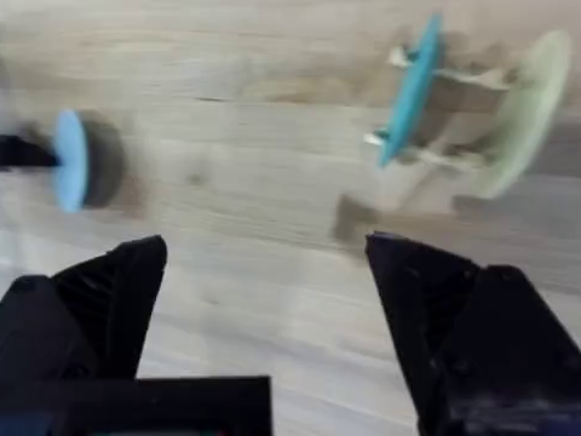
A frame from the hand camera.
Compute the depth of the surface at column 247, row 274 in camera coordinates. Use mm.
Approximately 451 mm

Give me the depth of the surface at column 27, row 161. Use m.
Approximately 0.471 m

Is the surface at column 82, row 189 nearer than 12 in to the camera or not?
No

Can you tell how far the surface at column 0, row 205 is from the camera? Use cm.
Approximately 55.9 cm

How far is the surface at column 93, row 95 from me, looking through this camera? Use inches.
Approximately 19.4 in

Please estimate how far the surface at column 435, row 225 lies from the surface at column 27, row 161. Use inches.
Approximately 16.8 in

